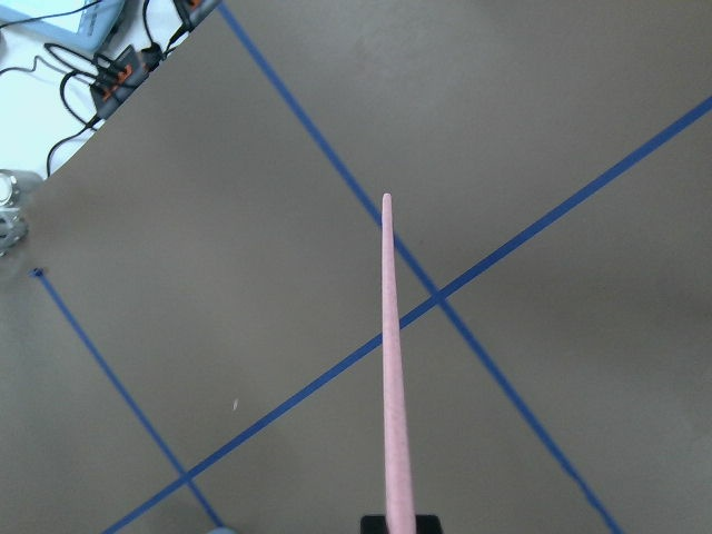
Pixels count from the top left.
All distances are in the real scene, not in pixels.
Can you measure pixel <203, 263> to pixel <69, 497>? That's roughly 38.8 centimetres.
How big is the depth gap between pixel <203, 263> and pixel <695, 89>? Pixel <203, 263> is 14.3 centimetres farther back.
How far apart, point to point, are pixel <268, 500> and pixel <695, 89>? My estimate is 62.0 centimetres.
